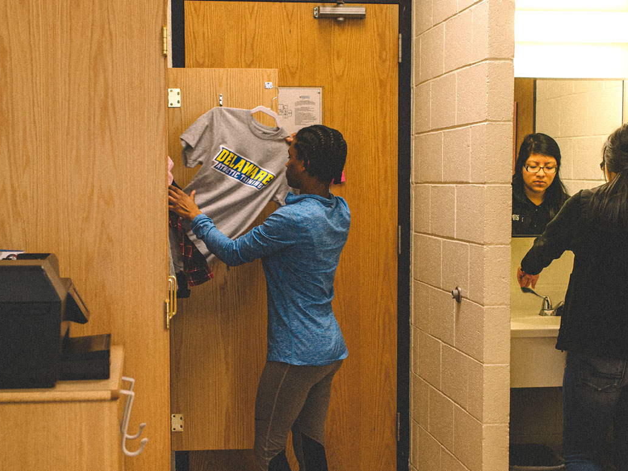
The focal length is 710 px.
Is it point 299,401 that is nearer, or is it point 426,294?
point 299,401

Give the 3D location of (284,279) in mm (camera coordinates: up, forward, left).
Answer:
(-146, 2314, 96)

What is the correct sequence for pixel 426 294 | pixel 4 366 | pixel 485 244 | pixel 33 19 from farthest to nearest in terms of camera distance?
pixel 426 294 → pixel 485 244 → pixel 33 19 → pixel 4 366

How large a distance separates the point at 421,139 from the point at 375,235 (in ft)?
1.44

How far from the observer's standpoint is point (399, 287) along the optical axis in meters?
3.02

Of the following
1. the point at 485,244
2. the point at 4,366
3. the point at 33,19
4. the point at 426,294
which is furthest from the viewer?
the point at 426,294

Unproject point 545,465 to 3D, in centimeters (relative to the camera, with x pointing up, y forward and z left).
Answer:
(-88, 275, -89)

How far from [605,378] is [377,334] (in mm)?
980

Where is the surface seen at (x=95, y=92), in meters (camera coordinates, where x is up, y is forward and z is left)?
(0.35, 1.70, 0.53)

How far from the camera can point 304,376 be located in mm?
2327

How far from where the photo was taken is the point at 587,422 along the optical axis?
2357mm

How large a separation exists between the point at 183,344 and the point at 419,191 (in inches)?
43.9

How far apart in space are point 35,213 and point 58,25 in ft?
1.49

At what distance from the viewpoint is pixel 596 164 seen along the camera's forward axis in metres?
2.93

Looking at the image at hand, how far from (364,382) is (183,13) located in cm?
170

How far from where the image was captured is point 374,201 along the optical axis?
2968 mm

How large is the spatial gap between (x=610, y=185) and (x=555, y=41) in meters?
0.89

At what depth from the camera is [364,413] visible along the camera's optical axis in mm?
3013

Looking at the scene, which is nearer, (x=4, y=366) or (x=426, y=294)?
(x=4, y=366)

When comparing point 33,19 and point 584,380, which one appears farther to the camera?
point 584,380

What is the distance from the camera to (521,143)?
2.88m

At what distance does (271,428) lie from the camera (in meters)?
2.38

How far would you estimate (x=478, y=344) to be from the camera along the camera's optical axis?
7.45 feet
